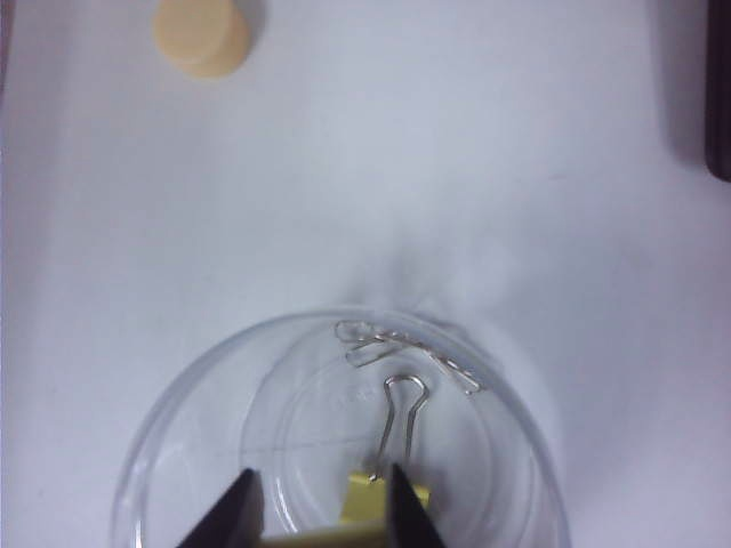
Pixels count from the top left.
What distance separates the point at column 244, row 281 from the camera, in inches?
7.2 in.
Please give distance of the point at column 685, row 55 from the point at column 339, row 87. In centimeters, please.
My estimate is 11.2 cm.
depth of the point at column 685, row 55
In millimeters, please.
Maybe 163 mm.
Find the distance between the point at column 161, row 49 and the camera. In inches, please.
Its depth is about 7.5 in.
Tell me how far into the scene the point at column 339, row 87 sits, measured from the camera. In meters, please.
Maybe 0.183 m.
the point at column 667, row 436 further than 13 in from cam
No.
